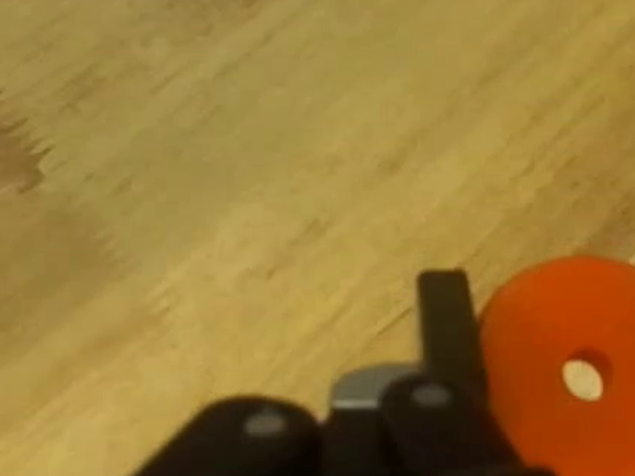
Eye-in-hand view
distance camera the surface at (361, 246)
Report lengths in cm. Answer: 27.0 centimetres
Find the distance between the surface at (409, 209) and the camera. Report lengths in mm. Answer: 272 millimetres
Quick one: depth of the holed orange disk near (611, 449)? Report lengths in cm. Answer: 16.5 centimetres
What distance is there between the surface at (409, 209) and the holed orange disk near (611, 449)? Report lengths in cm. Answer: 11.6 centimetres
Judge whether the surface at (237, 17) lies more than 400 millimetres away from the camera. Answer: no
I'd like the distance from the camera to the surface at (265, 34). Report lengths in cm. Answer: 28.2 centimetres
